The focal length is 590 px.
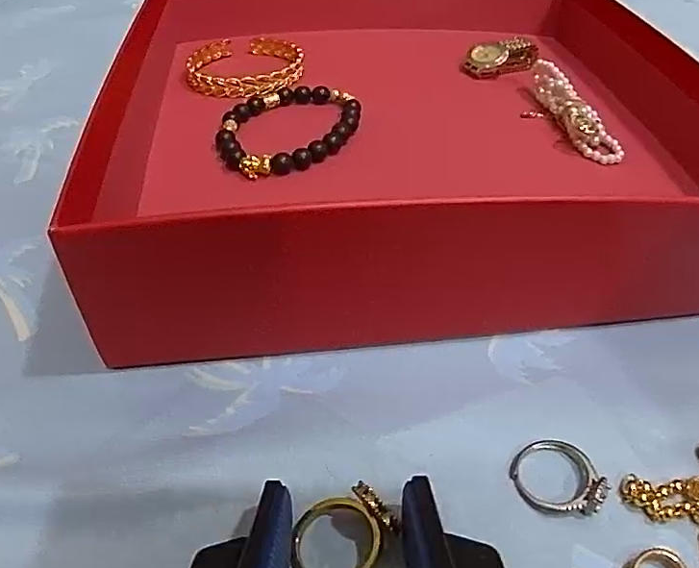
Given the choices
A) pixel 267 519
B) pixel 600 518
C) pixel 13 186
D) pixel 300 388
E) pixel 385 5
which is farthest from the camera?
pixel 385 5

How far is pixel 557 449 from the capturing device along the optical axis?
0.451 feet

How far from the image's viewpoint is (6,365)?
150 mm

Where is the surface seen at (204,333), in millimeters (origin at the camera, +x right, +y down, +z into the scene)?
(-36, 12, 144)

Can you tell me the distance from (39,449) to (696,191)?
26.5cm

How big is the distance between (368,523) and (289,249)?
63mm

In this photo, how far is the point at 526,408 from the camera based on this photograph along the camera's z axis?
147 millimetres

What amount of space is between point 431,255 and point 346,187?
8.3cm

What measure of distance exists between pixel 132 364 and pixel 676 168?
0.239m

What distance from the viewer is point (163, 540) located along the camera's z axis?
0.384 ft

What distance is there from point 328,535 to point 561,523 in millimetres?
55

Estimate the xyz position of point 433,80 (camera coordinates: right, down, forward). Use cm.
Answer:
(4.1, -10.2, 28.1)

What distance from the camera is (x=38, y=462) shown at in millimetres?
128

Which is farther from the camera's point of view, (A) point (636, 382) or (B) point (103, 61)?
(B) point (103, 61)

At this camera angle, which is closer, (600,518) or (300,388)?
(600,518)

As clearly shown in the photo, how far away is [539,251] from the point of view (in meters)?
0.140

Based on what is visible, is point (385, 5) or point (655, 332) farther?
point (385, 5)

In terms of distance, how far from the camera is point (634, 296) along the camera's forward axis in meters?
0.160

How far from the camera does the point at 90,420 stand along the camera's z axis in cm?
13.9

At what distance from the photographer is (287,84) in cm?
27.0

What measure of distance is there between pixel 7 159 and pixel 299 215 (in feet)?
0.609

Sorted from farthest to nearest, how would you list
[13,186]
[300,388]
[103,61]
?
[103,61]
[13,186]
[300,388]

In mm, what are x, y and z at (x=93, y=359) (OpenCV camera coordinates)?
(-71, 20, 153)
